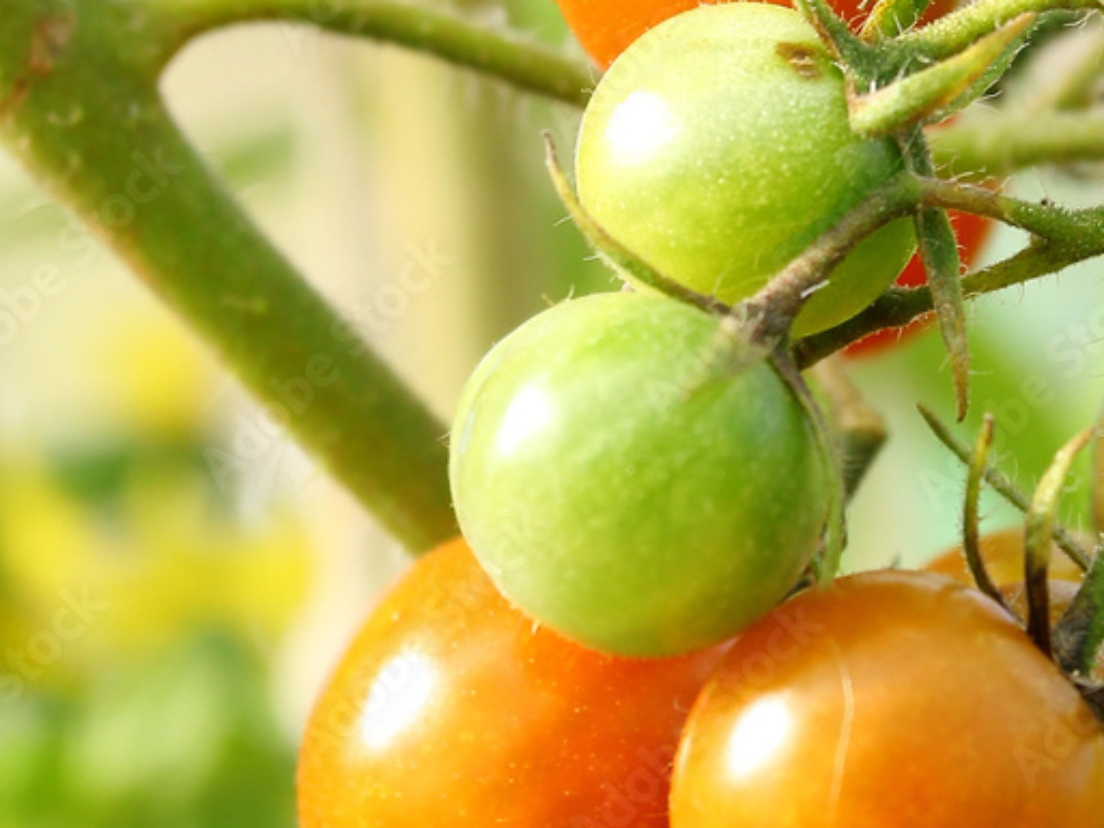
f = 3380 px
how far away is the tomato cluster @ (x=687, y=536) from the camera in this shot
Roughly 7.0 in from the viewpoint.

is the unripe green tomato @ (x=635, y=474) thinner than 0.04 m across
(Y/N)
Y

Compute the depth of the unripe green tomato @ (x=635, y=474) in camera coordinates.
Its depth is about 6.9 in.

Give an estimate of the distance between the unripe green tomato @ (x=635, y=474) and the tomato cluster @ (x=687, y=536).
Roughly 0.2 in.

